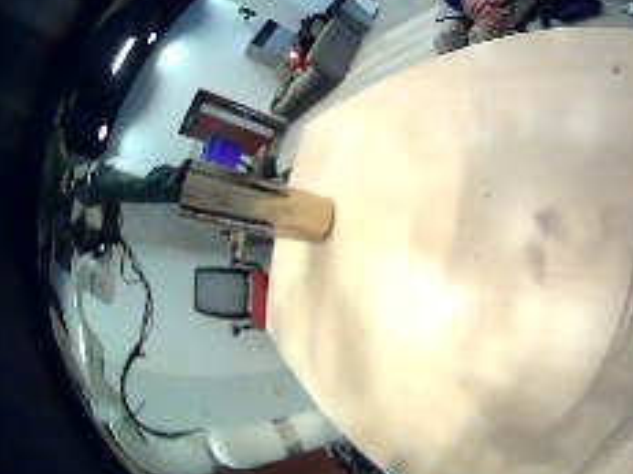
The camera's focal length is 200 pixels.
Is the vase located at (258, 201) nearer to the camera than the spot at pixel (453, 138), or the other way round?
The spot at pixel (453, 138).
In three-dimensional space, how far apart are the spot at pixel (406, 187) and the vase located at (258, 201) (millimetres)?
243 millimetres.
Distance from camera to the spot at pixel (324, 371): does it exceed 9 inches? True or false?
True.
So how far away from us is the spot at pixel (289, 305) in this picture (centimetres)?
58.8 centimetres.
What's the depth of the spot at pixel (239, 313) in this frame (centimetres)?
208.9 centimetres.
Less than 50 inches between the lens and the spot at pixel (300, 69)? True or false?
False.
